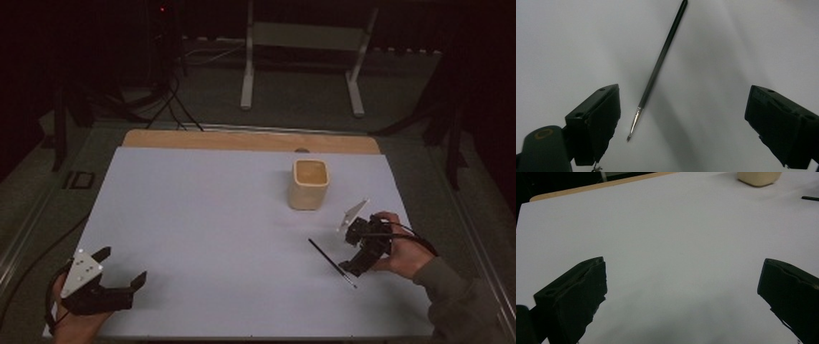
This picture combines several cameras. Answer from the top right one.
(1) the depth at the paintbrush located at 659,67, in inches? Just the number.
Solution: 6.2
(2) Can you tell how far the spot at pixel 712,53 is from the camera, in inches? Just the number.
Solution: 6.4
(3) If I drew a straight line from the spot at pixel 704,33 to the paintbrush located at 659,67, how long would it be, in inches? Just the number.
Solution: 2.3
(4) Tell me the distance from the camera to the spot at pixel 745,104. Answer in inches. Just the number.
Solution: 6.7
